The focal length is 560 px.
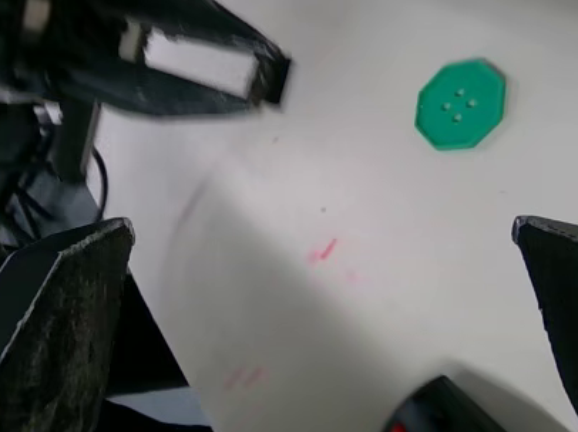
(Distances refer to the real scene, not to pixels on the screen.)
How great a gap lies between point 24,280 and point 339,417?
23.8cm

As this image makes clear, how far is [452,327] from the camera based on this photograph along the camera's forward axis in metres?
0.25

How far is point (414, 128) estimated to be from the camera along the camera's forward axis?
289mm

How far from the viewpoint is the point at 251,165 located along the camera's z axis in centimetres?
36.9

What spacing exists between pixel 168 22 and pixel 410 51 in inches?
7.25

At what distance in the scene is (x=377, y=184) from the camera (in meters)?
0.30

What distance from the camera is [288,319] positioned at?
0.32 meters

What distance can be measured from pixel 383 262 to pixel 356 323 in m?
0.03

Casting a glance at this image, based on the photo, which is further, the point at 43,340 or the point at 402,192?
the point at 402,192

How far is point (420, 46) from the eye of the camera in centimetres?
29.8

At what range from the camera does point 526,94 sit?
9.95 inches

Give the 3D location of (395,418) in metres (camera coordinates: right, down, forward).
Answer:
(0.045, 0.086, 0.238)

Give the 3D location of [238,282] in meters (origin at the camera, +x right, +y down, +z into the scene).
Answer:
(-0.032, 0.041, 0.351)

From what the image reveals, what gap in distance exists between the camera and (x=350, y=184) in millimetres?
309

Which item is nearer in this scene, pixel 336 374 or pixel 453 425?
pixel 453 425

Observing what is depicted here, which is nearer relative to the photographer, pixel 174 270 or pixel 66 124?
pixel 66 124

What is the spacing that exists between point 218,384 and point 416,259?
0.15 meters

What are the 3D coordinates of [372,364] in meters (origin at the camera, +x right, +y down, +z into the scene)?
(0.040, 0.073, 0.274)

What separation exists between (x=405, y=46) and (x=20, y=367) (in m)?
0.28

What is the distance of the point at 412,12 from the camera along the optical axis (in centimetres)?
30.7

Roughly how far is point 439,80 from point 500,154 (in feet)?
0.17

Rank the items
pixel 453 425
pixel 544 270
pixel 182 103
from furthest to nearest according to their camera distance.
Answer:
1. pixel 453 425
2. pixel 182 103
3. pixel 544 270

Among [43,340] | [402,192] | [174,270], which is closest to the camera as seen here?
[43,340]
